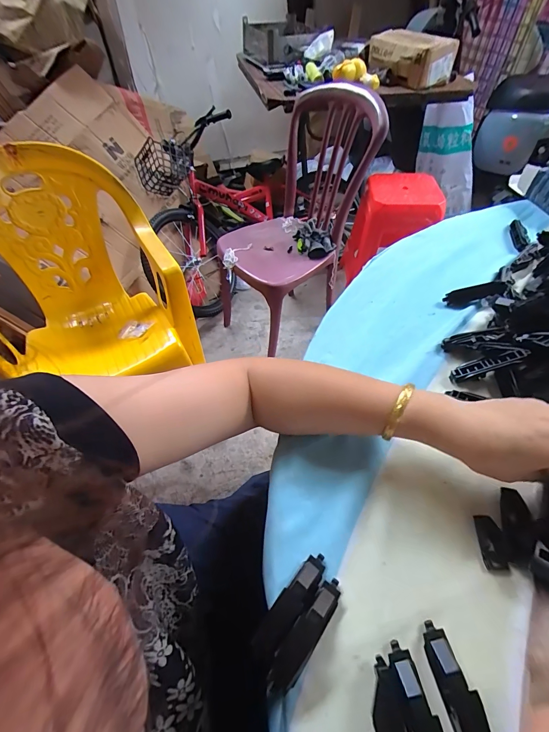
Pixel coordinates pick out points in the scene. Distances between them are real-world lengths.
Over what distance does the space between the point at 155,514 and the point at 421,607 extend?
8.62 inches

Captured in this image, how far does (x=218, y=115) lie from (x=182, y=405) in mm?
1886

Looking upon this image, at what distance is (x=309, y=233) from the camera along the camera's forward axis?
4.131ft

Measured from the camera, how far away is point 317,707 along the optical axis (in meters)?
0.23

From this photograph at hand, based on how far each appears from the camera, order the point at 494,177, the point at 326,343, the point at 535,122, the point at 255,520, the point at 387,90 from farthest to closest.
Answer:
the point at 494,177 → the point at 535,122 → the point at 387,90 → the point at 326,343 → the point at 255,520

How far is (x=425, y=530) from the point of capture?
0.30 m

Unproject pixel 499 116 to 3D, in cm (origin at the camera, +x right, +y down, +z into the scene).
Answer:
(124.6, -138.4, 187.3)

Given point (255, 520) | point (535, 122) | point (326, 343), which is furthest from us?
point (535, 122)

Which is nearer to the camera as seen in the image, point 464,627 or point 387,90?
point 464,627

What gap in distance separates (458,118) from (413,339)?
75.15 inches

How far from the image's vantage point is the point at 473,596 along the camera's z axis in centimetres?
26.9

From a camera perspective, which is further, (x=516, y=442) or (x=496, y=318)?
(x=496, y=318)

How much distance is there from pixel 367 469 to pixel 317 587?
11.2cm

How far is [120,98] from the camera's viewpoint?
1820 mm

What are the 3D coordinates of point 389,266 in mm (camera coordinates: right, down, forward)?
(180, -155, 529)

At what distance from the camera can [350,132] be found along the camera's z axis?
48.25 inches

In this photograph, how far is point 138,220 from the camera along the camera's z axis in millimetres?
1101

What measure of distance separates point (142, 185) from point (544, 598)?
78.02 inches

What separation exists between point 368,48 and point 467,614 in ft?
6.65

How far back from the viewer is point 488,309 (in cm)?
46.5

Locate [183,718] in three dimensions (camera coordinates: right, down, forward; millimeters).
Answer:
(-74, 285, 273)

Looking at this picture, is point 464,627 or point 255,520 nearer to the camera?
point 464,627

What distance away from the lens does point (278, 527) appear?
30.5 centimetres
